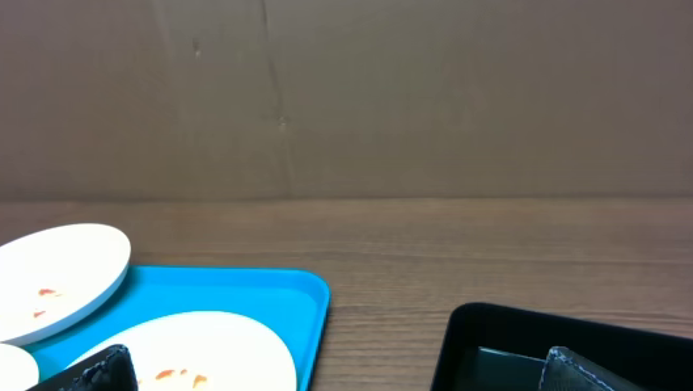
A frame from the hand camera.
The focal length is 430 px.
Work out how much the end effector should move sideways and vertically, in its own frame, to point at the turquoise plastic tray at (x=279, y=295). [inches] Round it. The sideways and vertical offset from the gripper's axis to the turquoise plastic tray at (x=279, y=295) is 2 inches left and 7 inches down.
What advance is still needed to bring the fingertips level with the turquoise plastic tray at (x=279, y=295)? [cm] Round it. About 29 centimeters along the axis.
